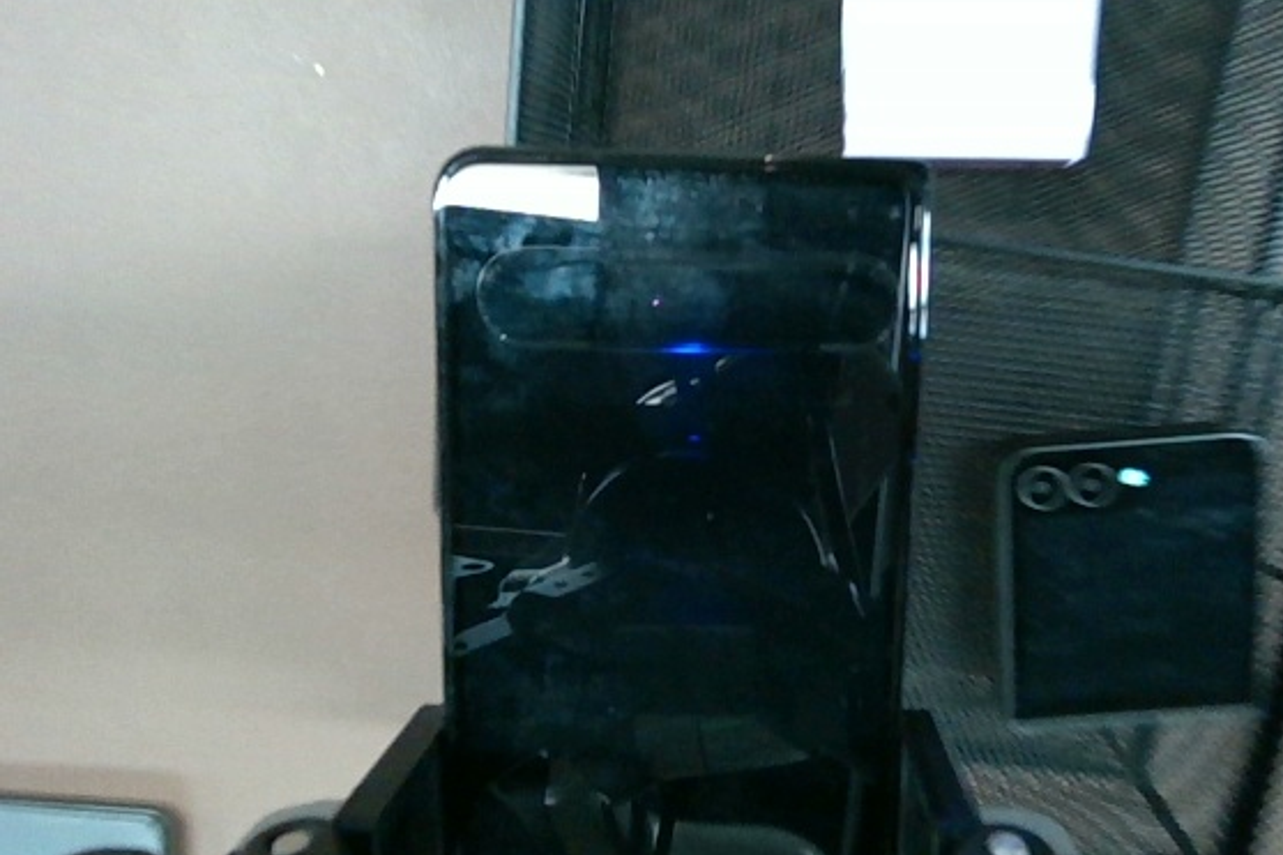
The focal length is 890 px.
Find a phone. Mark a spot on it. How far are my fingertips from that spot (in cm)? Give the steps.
Where the fingertips would meet: pixel (684, 745), depth ~ 16.4 cm
Phone: pixel (1122, 531), depth ~ 24.3 cm
Ahead = object depth - fingertip depth = 24.3 - 16.4 = 7.9 cm
Right of the fingertips ~ 11.5 cm
Down from the fingertips ~ -2.9 cm
Distance = sqrt(ahead**2 + right**2 + down**2) = sqrt(7.9**2 + 11.5**2 + (-2.9)**2) = 14.3 cm
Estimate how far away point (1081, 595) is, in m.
0.247
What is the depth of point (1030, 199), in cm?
36.1
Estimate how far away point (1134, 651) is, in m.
0.249
